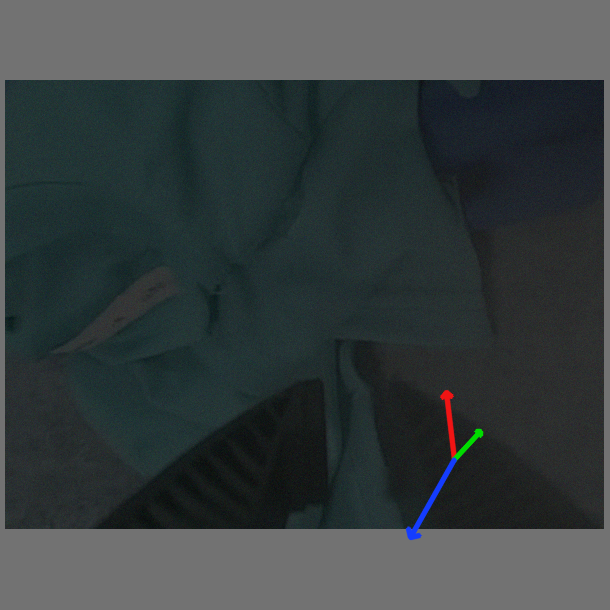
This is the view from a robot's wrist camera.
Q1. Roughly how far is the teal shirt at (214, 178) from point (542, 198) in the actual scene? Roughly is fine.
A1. 10 cm.

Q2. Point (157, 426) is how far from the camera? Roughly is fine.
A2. 26 cm.

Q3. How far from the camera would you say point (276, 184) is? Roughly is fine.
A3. 20 cm.

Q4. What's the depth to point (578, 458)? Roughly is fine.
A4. 25 cm.

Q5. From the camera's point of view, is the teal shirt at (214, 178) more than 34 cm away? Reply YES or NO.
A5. NO.

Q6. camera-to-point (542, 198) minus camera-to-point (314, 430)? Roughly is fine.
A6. 11 cm.

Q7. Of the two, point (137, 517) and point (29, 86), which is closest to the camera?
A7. Point (137, 517).

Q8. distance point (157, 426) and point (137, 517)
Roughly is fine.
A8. 16 cm.

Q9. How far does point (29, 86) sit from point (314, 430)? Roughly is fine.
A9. 13 cm.

